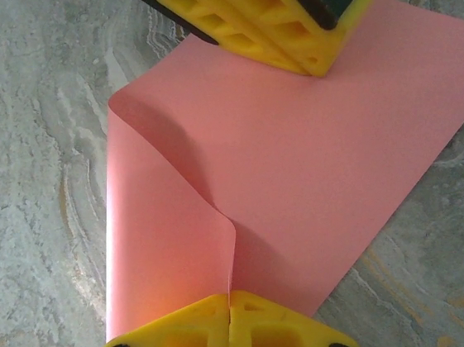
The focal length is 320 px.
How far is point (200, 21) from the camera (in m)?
0.10
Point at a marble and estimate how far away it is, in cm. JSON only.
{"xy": [47, 54], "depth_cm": 13.8}
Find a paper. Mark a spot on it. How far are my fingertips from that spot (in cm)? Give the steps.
Where the fingertips would meet: pixel (229, 309), depth ≈ 9.3 cm
Paper: pixel (308, 161), depth ≈ 10.6 cm
Ahead = object depth - fingertip depth = 10.6 - 9.3 = 1.3 cm
Right of the fingertips ≈ 2.6 cm
Down from the fingertips ≈ -4.4 cm
Straight-line distance = √(ahead² + right² + down²) = √(1.3² + 2.6² + (-4.4)²) = 5.3 cm
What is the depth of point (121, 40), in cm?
13.3
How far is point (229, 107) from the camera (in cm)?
11.5
